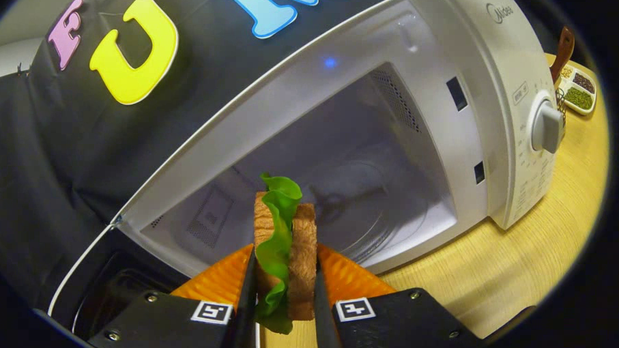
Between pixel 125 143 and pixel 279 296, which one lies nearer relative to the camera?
pixel 279 296

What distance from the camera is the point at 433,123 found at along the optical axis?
0.12 m

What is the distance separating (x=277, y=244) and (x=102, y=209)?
88.3 centimetres

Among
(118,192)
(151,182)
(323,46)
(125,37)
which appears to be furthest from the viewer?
(118,192)

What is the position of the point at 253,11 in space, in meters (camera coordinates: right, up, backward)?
(-0.106, 0.386, -0.329)

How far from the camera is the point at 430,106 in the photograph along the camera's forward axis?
109 mm

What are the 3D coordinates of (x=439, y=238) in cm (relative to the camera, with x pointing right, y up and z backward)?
(13.3, -7.7, -18.7)

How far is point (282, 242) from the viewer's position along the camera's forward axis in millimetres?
114

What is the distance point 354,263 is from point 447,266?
13.8 cm

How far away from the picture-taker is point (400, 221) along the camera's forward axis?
22.6 centimetres

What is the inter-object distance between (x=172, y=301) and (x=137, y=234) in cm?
14.4

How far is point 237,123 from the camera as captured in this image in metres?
0.10

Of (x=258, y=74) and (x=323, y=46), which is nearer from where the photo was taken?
(x=323, y=46)

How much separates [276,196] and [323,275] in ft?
0.18

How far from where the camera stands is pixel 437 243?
19.1cm

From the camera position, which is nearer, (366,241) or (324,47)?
(324,47)

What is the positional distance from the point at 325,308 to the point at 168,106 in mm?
524

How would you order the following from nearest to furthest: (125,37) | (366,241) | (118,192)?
1. (366,241)
2. (125,37)
3. (118,192)

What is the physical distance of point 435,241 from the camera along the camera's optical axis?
189 mm

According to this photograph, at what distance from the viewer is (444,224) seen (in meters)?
0.18

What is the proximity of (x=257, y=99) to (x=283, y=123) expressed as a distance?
0.02 m

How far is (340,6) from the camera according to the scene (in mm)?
335

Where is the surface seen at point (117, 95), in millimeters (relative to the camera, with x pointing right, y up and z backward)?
(-493, 220, -367)
